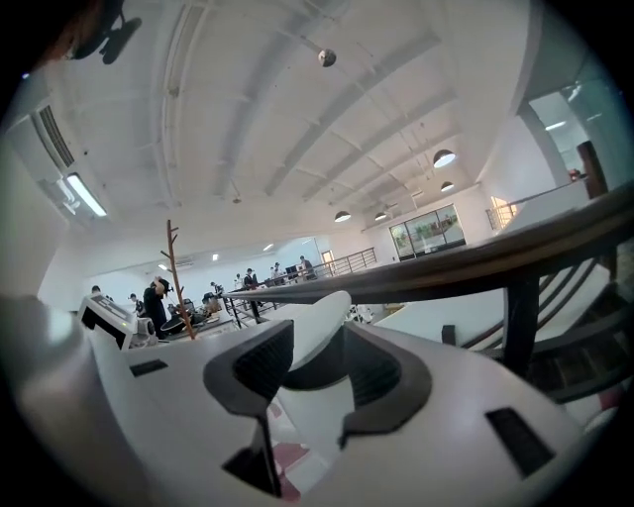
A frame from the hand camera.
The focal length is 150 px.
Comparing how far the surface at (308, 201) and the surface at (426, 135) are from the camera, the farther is the surface at (308, 201).
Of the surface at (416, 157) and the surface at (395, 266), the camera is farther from the surface at (416, 157).
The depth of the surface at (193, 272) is 4.0 m.
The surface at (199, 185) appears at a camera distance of 2.9 m.
